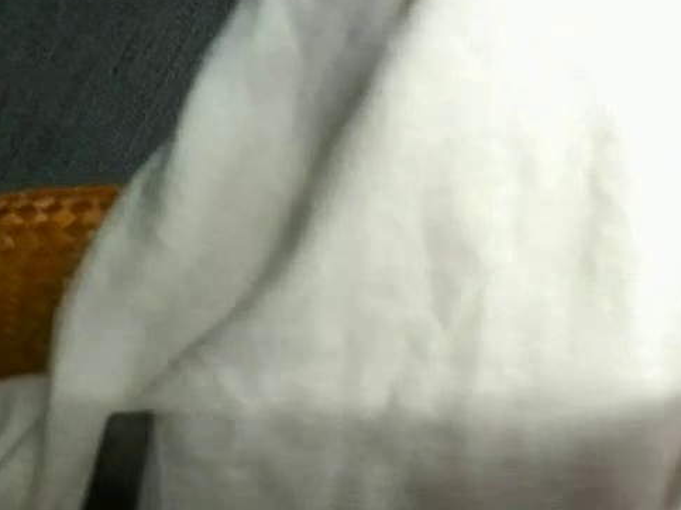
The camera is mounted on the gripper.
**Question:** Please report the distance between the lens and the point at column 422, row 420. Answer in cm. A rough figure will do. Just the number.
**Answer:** 16

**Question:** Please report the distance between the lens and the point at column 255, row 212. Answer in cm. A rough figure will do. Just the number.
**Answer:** 17

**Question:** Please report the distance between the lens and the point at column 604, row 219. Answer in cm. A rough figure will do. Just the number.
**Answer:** 16

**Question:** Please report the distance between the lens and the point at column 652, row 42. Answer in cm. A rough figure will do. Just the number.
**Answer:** 17

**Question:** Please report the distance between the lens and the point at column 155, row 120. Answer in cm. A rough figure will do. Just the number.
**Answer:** 101

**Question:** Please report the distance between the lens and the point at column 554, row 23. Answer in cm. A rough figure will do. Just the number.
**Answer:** 16

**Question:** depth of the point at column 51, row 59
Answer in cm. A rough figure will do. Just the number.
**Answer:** 96

